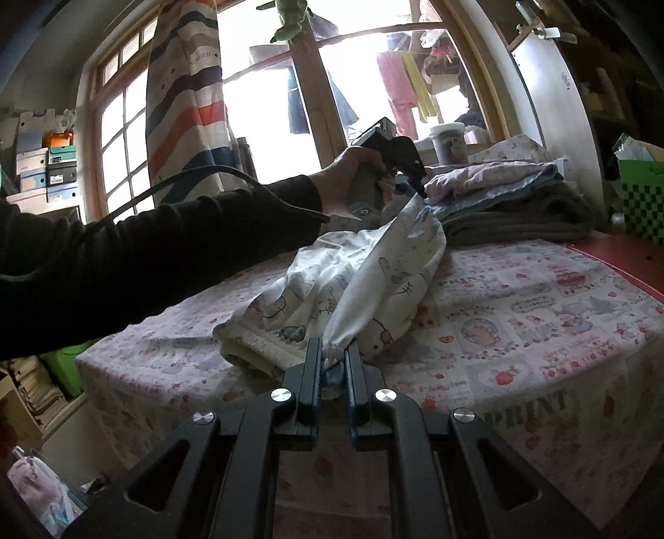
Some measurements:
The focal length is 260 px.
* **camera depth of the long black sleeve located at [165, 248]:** 176mm
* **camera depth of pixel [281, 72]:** 885mm
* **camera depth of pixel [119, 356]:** 252mm
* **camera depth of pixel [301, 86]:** 640mm
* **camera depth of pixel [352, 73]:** 940mm
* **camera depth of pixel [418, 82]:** 924mm
